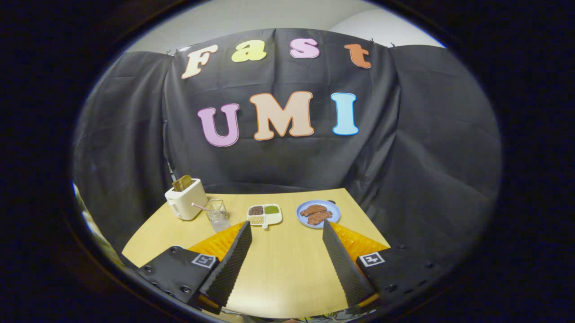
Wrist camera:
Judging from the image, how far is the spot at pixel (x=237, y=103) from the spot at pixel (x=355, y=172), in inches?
34.3 inches
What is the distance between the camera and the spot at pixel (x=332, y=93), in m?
0.718 meters
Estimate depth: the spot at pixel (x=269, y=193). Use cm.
98.1 centimeters
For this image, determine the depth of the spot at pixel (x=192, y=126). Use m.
0.808 meters
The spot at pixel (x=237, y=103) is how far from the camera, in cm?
75.5 centimeters
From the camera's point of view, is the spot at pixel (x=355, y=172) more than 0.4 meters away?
Yes
